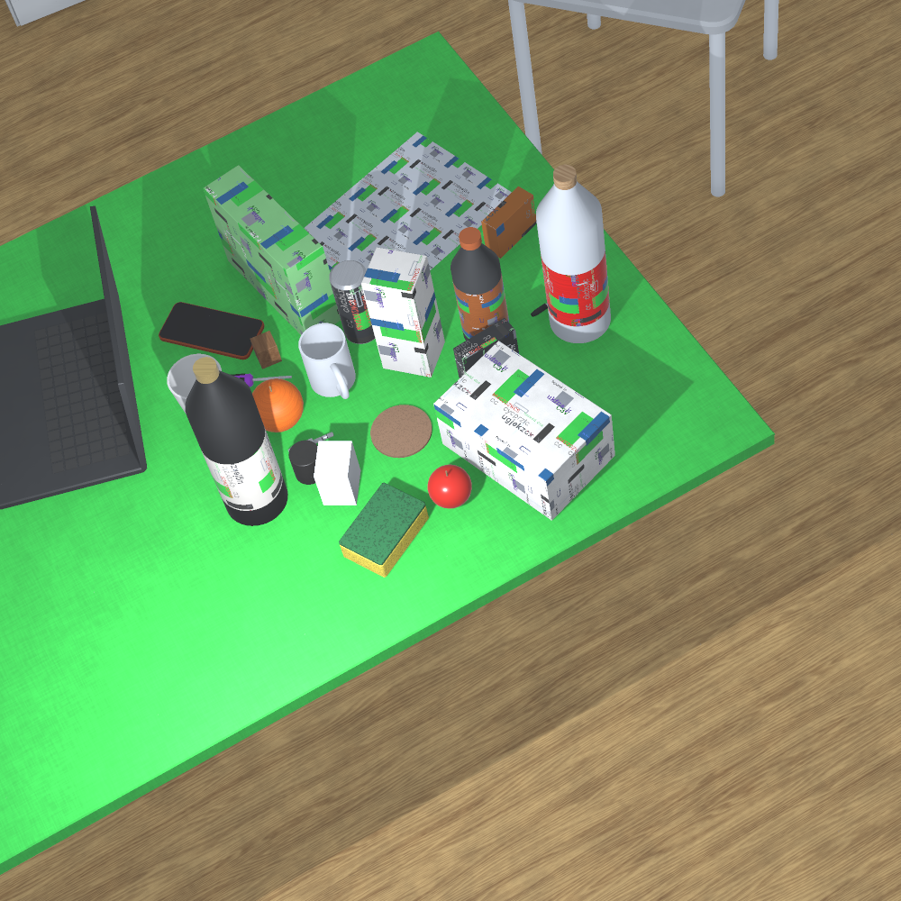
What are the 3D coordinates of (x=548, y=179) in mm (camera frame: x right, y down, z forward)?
(148, -410, 2832)

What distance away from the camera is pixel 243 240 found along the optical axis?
266.8cm

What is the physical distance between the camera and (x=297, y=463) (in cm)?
254.2

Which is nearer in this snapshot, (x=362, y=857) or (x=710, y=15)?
(x=362, y=857)

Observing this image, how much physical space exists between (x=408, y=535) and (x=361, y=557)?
7.0cm

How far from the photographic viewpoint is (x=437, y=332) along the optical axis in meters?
2.641

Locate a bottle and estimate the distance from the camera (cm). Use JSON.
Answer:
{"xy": [477, 284], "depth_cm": 254.8}

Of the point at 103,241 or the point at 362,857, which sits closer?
the point at 103,241

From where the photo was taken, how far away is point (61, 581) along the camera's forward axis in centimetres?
254.2

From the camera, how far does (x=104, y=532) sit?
2.578m

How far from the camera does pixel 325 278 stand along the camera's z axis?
2.646m

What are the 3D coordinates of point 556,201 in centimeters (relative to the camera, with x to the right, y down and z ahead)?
(13.8, -32.6, 244.4)

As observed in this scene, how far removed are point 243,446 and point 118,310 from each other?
0.414m

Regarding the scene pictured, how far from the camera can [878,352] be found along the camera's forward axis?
3.401m

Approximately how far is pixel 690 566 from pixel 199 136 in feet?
4.764

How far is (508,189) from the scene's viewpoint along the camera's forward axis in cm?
283.0

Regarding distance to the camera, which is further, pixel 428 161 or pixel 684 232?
pixel 684 232

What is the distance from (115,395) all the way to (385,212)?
0.497 meters
